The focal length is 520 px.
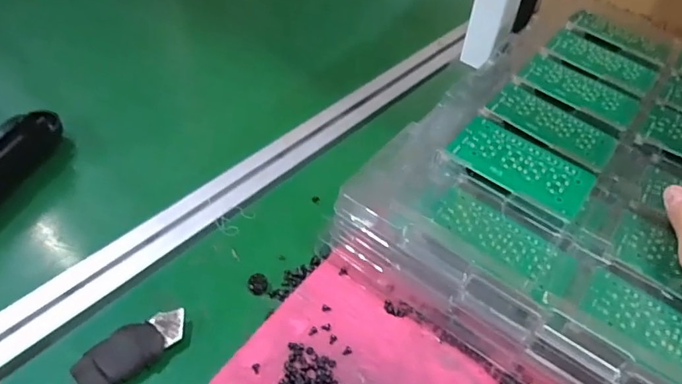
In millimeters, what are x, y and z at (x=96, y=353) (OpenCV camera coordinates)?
(-161, 106, 347)

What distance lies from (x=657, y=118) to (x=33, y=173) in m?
0.559

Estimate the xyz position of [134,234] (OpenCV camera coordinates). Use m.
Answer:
(-0.169, 0.035, 0.429)

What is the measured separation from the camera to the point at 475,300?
34.3cm

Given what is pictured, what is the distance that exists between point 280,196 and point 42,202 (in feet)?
0.671

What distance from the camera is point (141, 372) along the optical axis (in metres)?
0.348

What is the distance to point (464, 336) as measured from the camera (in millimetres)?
363

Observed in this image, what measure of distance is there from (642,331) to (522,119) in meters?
0.191

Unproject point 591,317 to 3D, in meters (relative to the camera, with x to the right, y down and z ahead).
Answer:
(0.158, 0.078, 0.324)

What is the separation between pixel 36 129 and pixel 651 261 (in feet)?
1.658

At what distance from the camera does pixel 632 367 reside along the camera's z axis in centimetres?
29.1

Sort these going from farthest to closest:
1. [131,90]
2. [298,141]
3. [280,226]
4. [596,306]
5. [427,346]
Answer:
[131,90] → [298,141] → [280,226] → [427,346] → [596,306]

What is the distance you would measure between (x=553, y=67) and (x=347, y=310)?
0.316 meters

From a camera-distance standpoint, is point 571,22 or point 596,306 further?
point 571,22

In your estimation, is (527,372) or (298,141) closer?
(527,372)

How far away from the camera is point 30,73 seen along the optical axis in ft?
1.791

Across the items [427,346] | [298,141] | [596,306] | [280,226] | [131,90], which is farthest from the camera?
[131,90]

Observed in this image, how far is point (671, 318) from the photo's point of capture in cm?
33.3

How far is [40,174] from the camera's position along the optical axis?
46.2 centimetres

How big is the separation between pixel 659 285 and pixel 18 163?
0.507 m

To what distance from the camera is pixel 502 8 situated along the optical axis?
560 mm

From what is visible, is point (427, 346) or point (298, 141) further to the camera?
point (298, 141)

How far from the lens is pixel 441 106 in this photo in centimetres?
45.3
